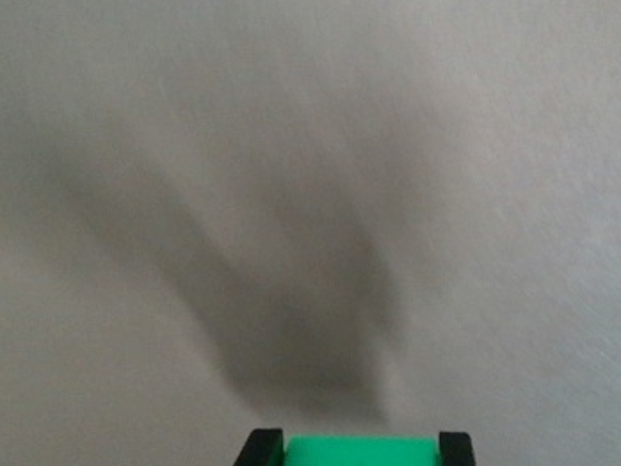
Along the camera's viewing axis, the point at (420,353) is 18.6 centimetres out.
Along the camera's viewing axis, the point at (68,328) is 20.1 centimetres out.
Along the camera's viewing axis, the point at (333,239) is 18.0 centimetres out.
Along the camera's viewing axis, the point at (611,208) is 16.7 centimetres out.
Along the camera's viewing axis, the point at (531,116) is 16.3 centimetres out.
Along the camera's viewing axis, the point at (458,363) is 18.5 centimetres out.
